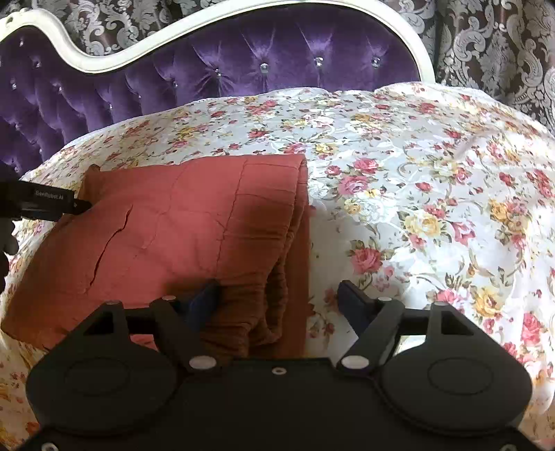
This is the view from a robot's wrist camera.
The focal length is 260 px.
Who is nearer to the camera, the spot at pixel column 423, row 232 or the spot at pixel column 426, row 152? the spot at pixel column 423, row 232
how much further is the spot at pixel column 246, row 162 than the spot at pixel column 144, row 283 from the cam 36 mm
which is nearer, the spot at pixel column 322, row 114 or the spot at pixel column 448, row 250 the spot at pixel column 448, row 250
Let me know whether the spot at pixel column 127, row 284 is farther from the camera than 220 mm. no
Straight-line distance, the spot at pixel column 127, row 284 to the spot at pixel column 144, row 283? 17 mm
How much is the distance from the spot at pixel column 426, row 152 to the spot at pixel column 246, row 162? 192 mm
